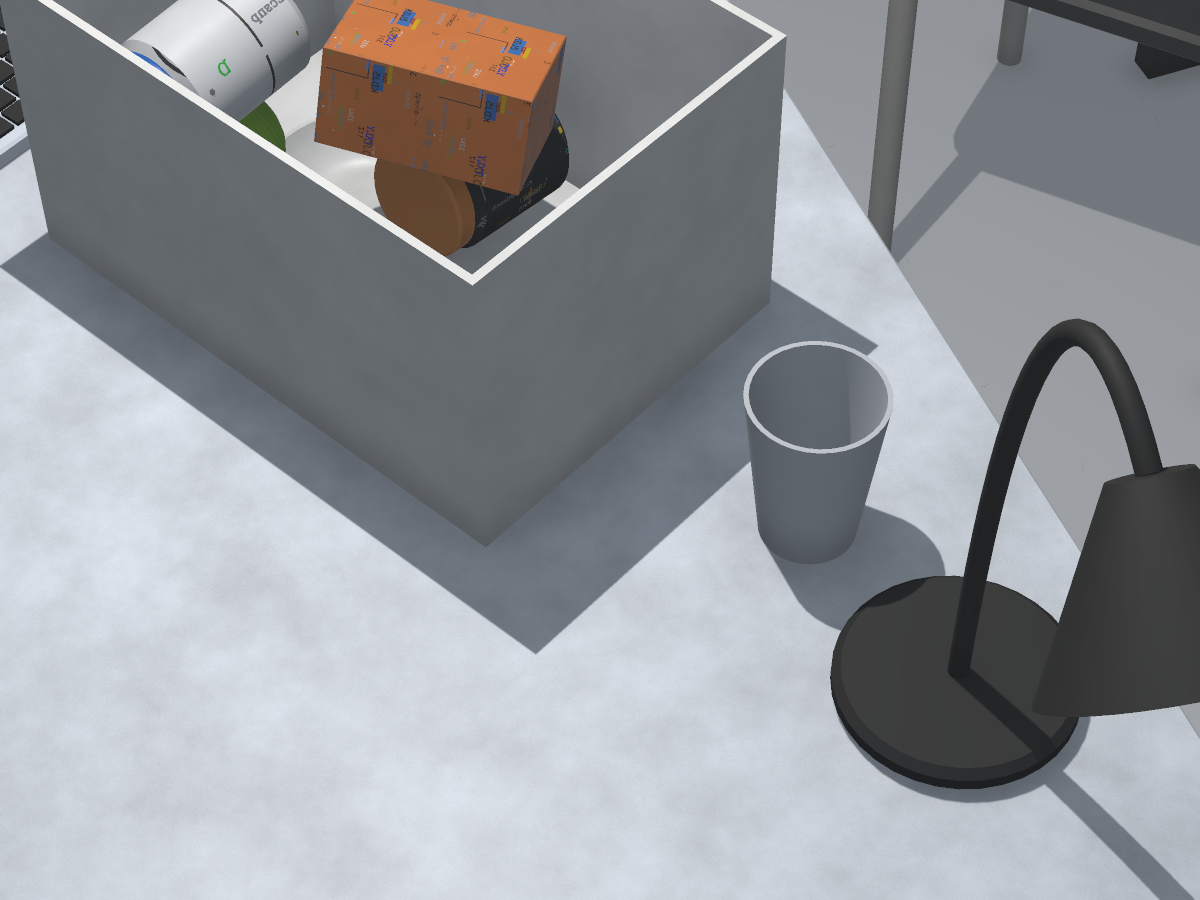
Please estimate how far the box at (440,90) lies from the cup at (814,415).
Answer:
That's roughly 0.29 m.
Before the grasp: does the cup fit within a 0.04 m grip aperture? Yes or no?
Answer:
no
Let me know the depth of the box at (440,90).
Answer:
About 1.65 m from the camera.
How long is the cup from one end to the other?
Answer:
I'd put the cup at 0.13 m.
